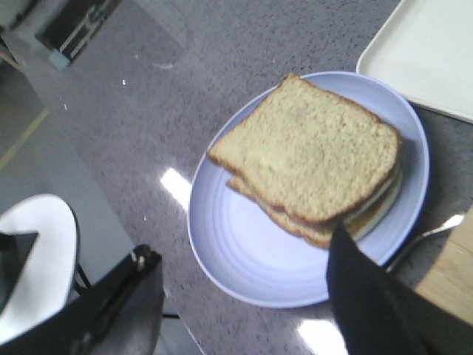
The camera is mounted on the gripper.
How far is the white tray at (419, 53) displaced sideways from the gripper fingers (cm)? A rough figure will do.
That's 15 cm right.
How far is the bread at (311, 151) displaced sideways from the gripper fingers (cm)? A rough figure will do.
That's 5 cm right.
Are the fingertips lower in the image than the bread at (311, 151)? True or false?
True.
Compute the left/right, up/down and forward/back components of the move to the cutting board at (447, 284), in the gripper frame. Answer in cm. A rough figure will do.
Go 12 cm right, 7 cm down and 8 cm forward.
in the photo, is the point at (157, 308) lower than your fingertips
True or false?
True.
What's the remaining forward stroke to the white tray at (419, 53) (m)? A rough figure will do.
Estimated 0.23 m.
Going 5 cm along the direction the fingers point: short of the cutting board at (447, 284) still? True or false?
true
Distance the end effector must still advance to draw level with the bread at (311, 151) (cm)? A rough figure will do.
16 cm more.
